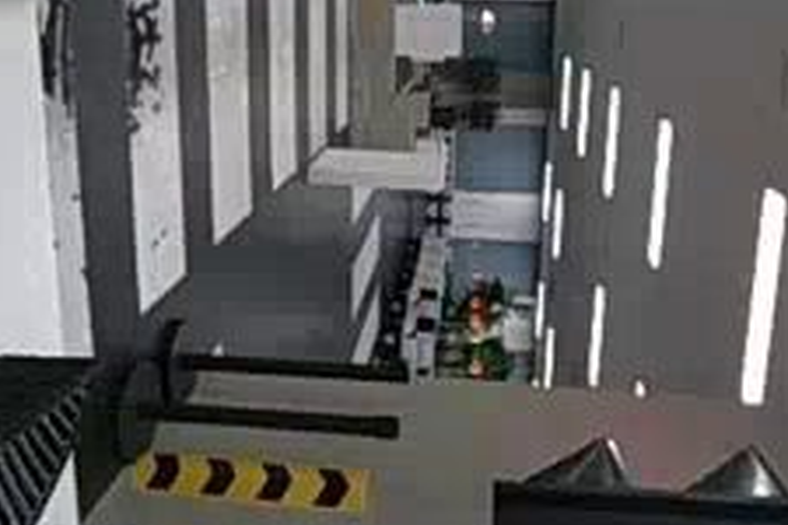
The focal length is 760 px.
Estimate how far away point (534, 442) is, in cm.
268.9
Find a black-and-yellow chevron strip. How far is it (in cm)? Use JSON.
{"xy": [197, 477], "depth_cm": 247.6}
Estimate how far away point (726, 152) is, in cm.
476.0
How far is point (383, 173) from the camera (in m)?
5.17
